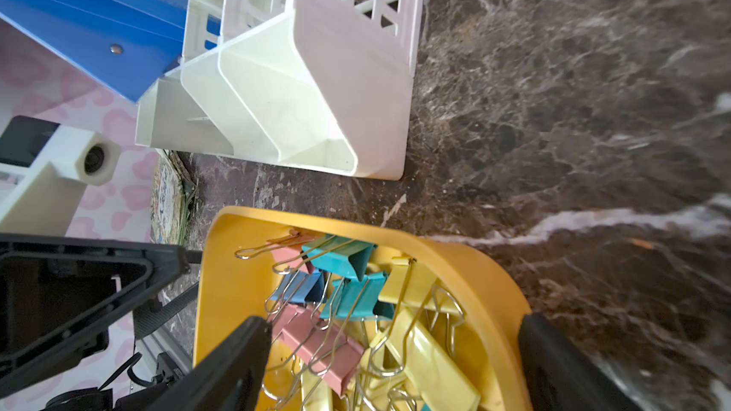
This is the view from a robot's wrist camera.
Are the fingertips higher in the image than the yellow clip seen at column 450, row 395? Yes.
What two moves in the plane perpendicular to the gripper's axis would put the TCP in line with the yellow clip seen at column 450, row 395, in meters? 0.027 meters to the right / 0.055 meters down.
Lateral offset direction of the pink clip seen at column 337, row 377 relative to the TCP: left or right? Left.
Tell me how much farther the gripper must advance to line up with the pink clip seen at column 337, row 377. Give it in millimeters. Approx. 39 millimeters.
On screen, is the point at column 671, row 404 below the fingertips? Yes.
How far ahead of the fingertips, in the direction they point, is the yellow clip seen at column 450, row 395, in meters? Approx. 0.011 meters.
